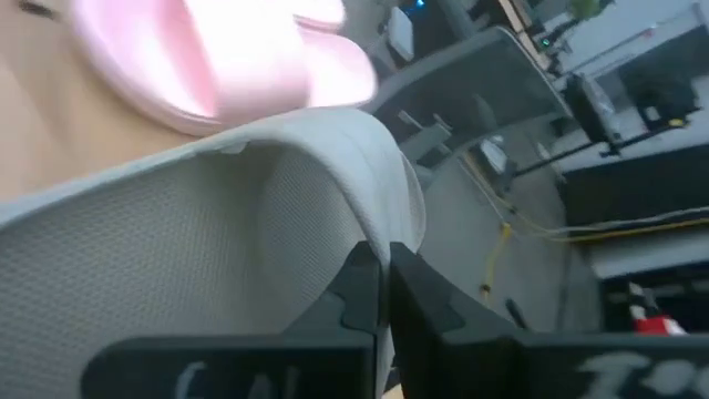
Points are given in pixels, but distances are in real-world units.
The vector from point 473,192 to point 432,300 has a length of 296.7 centimeters.
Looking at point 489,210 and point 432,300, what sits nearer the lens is point 432,300.
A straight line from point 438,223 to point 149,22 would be 223.9 centimeters long.
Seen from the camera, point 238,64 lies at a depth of 22.9 centimeters.
